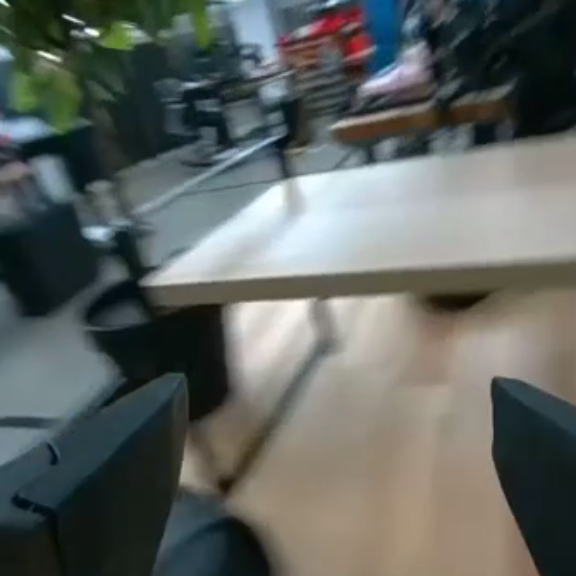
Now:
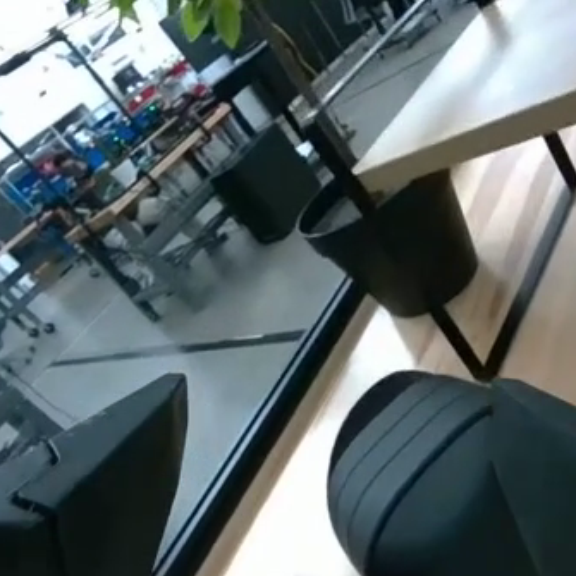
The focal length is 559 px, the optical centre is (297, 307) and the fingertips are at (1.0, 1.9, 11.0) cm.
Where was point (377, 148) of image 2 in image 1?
[173, 269]
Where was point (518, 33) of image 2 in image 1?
[309, 210]
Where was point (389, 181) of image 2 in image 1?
[176, 300]
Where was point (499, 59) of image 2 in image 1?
[288, 226]
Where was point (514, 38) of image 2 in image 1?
[306, 213]
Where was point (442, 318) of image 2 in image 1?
[194, 433]
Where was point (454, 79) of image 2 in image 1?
[250, 230]
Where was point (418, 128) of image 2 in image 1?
[212, 262]
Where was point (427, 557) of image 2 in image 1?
out of view
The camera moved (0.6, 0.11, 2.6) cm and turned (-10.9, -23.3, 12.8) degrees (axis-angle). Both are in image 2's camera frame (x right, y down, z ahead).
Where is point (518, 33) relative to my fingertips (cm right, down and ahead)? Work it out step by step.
In image 1: (309, 210)
Lens distortion: small, but there's too little parallax to triangulate reliably
Estimated depth ~ 27.2 cm
Right of the camera ~ 10.8 cm
Down from the camera ~ -13.5 cm
From the fingertips = (right, down, depth) - fingertips = (10.8, -13.5, 27.2) - (1.0, 1.9, 11.0) = (9.8, -15.4, 16.2) cm
Would closing now pinch that exact spot? no
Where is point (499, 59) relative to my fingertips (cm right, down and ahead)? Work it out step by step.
In image 1: (288, 226)
Lens distortion: small, but there's too little parallax to triangulate reliably
Estimated depth ~ 26.2 cm
Right of the camera ~ 9.5 cm
Down from the camera ~ -11.8 cm
From the fingertips = (right, down, depth) - fingertips = (9.5, -11.8, 26.2) - (1.0, 1.9, 11.0) = (8.5, -13.7, 15.2) cm
Would closing now pinch that exact spot? no
